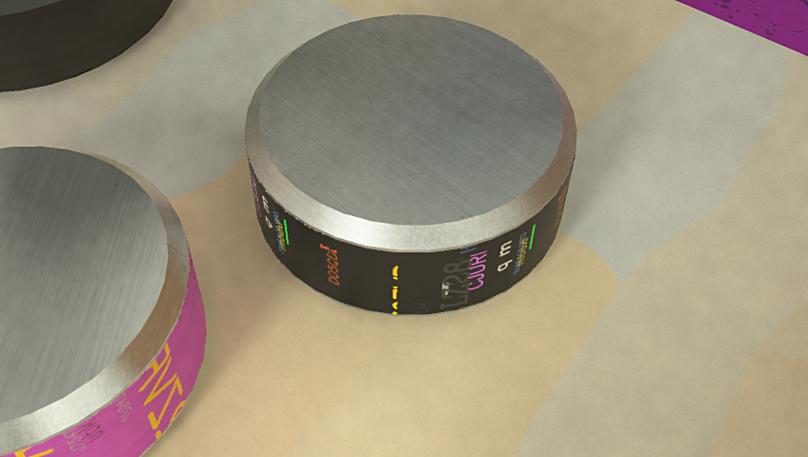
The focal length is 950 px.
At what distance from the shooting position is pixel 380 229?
218 mm

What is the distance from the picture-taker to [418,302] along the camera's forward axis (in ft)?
0.77

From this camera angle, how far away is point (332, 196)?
0.22 metres

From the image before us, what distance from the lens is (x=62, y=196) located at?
0.22 m

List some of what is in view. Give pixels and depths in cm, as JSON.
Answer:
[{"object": "can", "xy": [410, 164], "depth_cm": 23.0}]

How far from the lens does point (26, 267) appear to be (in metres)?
0.21

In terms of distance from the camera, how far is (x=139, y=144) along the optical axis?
28.2 centimetres

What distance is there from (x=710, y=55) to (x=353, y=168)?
14.5 cm

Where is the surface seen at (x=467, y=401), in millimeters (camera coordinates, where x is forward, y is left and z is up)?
(229, -15, -41)

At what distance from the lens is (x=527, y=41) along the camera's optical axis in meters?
0.31

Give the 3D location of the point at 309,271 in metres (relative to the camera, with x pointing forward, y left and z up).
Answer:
(0.238, 0.024, -0.011)

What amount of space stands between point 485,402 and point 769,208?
0.342 feet

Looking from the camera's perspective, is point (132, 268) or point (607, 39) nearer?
point (132, 268)

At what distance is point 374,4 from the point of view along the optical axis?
0.33 metres

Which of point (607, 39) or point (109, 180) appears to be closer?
point (109, 180)

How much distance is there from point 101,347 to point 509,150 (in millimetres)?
105

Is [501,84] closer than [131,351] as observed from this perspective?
No

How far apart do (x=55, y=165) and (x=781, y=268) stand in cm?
18.8
